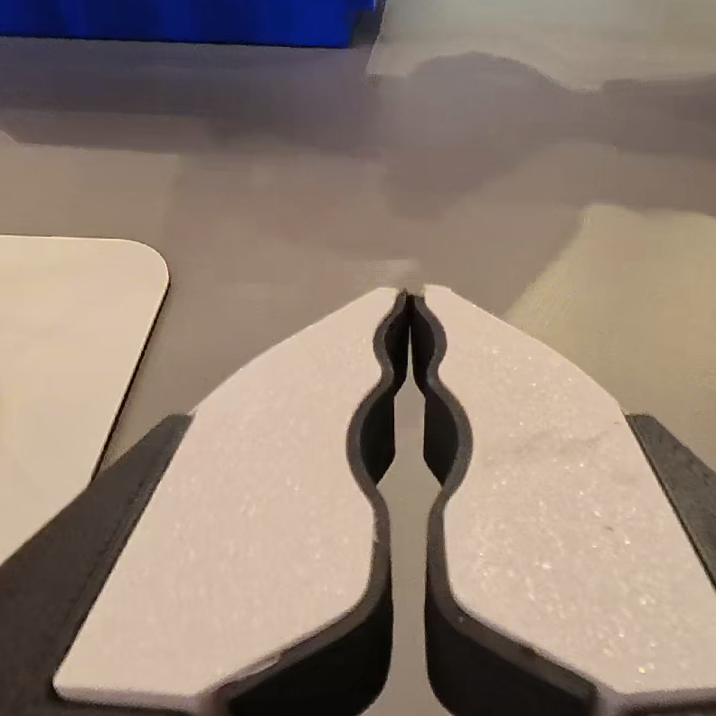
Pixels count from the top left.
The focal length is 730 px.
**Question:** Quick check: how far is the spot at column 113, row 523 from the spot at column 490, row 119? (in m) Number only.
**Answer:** 0.362

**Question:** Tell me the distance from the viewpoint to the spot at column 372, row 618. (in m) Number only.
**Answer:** 0.070

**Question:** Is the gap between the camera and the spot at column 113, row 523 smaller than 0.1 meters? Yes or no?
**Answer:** Yes.

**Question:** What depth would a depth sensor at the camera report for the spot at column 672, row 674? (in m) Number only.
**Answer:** 0.062

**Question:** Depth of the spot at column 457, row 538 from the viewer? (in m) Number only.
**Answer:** 0.077

